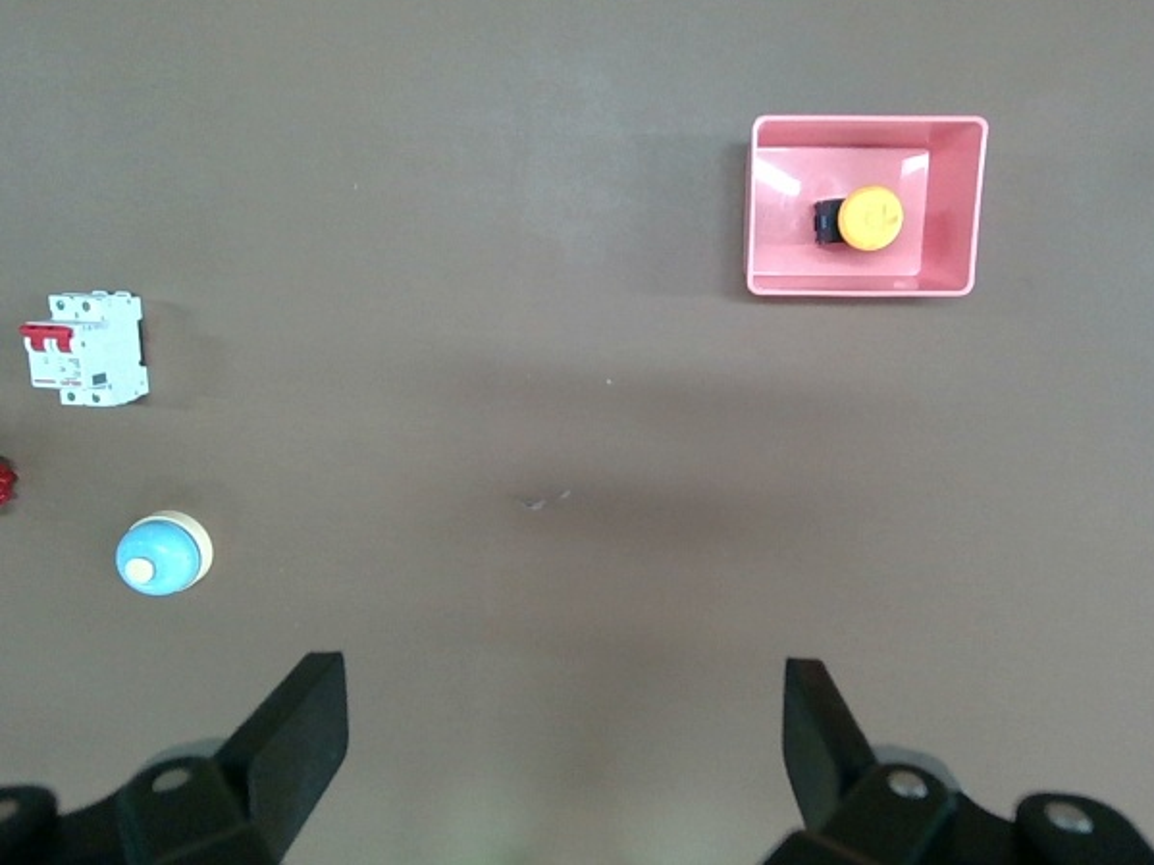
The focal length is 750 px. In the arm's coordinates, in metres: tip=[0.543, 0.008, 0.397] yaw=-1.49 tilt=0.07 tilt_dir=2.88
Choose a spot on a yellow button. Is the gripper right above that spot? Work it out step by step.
Yellow button: at (871, 214)
Where the gripper would land: (613, 390)
Gap right in the picture ≈ 0.161 m
Gap up in the picture ≈ 0.120 m
Picture right, in the arm's axes = (cos(yaw), sin(yaw)) = (cos(-1.49), sin(-1.49)) = (0.081, -0.997)
Picture up, in the arm's axes = (-sin(yaw), cos(yaw)) = (0.997, 0.081)
Move = gap right * picture right + gap up * picture up = 0.161 * (0.081, -0.997) + 0.120 * (0.997, 0.081) = (0.133, -0.151) m
New position = tip + move = (0.543, 0.008) + (0.133, -0.151) = (0.676, -0.143) m
Length of the move = sqrt(0.133^2 + (-0.151)^2) = 0.201 m
Lined up (within 0.02 m)? 0.201 >= 0.02, so no
